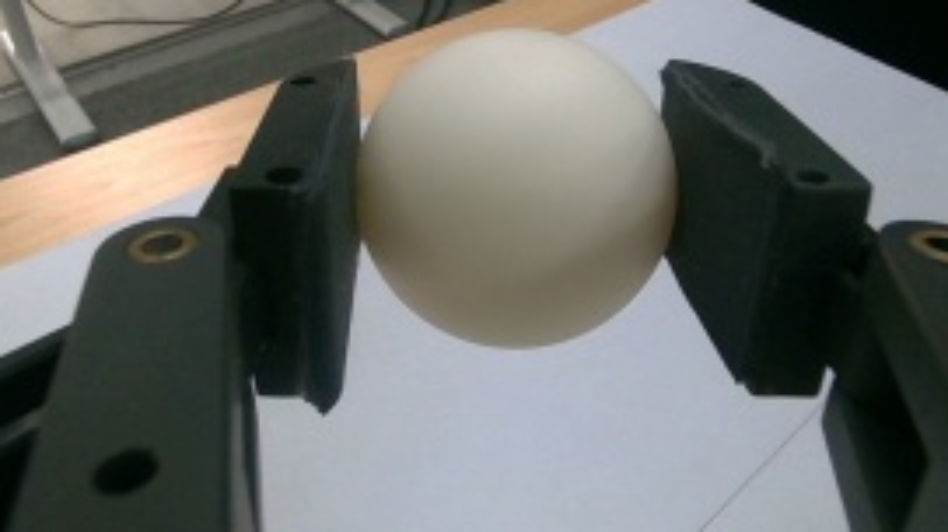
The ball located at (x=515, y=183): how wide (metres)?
~0.043 m
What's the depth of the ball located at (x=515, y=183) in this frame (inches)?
~3.9 in
